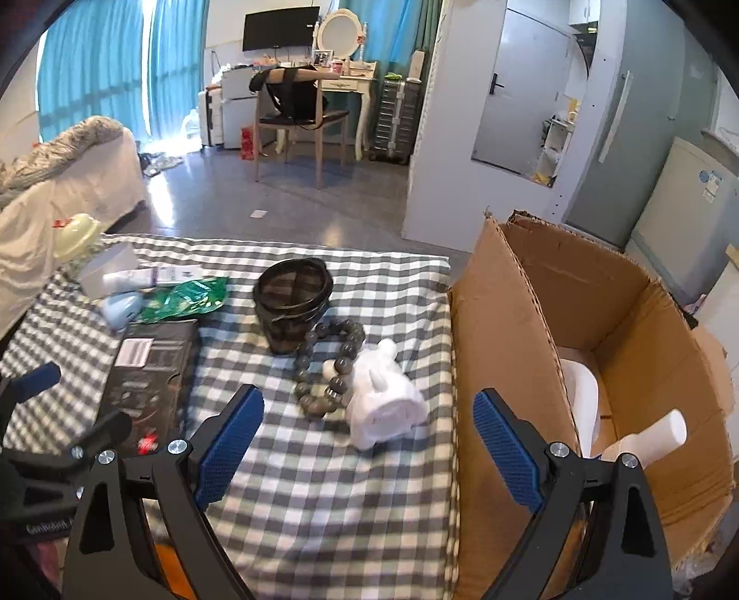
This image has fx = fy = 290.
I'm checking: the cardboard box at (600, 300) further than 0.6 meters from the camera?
No.

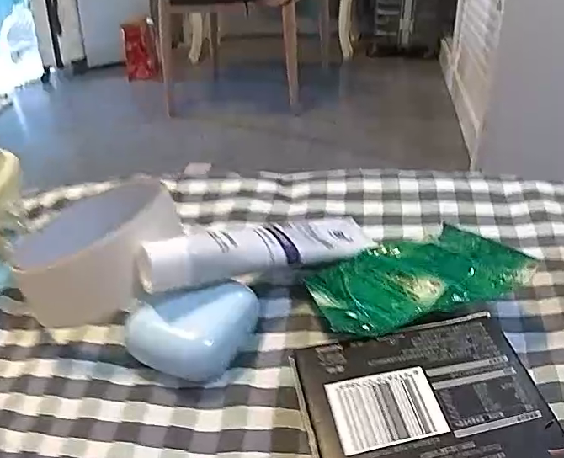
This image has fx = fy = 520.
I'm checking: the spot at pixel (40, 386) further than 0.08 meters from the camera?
Yes.

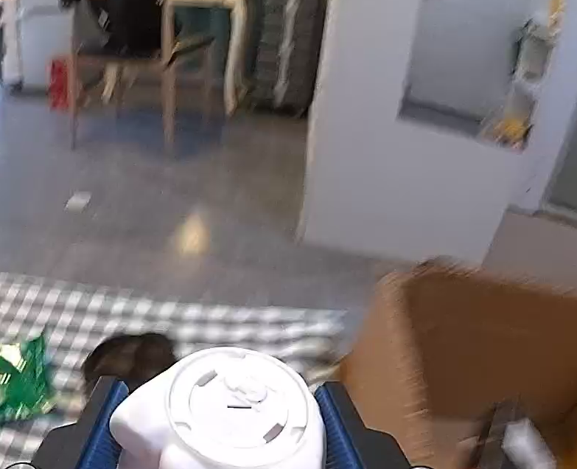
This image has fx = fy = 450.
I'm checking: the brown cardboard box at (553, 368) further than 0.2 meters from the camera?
Yes.

